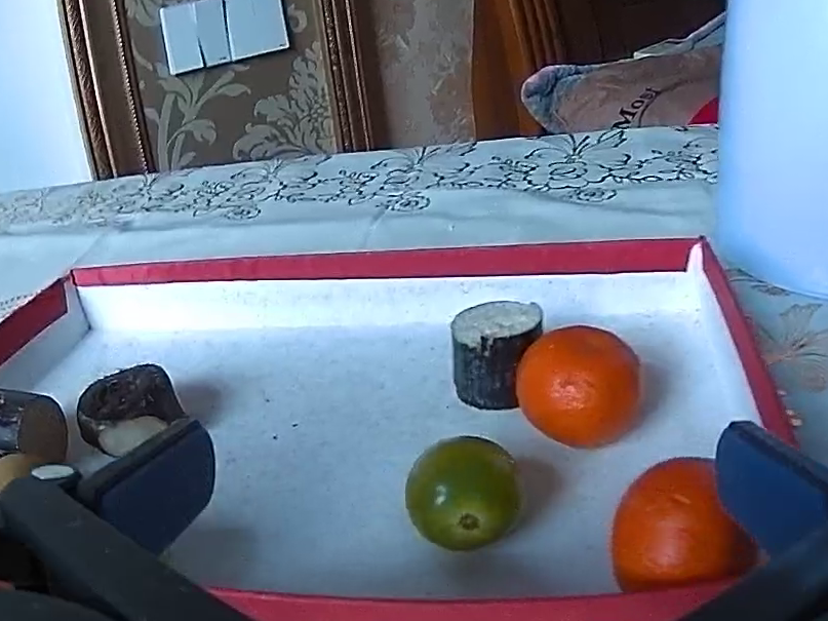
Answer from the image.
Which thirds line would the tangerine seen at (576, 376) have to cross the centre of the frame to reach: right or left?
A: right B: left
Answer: B: left
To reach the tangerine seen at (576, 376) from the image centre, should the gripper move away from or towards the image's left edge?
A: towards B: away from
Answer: B: away from
